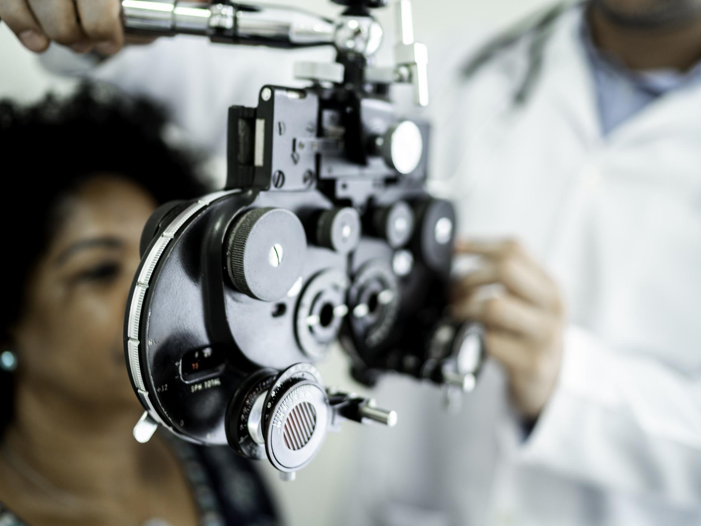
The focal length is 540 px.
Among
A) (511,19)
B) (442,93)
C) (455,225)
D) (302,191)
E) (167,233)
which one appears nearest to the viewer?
(167,233)

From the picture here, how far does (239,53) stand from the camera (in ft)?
2.45

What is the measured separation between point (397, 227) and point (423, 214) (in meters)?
0.04

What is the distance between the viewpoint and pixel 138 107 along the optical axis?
28.1 inches

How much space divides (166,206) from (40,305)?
0.34m

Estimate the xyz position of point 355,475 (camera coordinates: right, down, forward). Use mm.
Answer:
(10, 414, 1056)

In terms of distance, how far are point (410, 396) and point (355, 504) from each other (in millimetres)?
247

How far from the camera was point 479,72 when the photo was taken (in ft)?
2.89

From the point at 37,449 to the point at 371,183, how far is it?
0.48 meters

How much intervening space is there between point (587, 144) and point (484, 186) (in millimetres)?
160

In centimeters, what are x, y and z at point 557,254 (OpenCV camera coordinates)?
(30, -1, 80)

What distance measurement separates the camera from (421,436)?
0.96 metres

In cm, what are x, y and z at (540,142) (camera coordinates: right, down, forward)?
(29, -19, 84)

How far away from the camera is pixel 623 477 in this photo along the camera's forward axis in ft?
2.32

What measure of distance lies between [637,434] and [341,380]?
0.48m

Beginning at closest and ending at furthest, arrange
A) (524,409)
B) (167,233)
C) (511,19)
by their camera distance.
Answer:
(167,233), (524,409), (511,19)

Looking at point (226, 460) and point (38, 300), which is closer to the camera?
point (38, 300)

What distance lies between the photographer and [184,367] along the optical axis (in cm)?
33

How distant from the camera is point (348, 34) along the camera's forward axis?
38 centimetres

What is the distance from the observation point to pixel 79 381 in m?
0.60

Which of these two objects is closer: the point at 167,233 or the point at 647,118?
the point at 167,233

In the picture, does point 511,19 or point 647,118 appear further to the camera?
point 511,19

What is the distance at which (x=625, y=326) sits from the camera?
77 centimetres
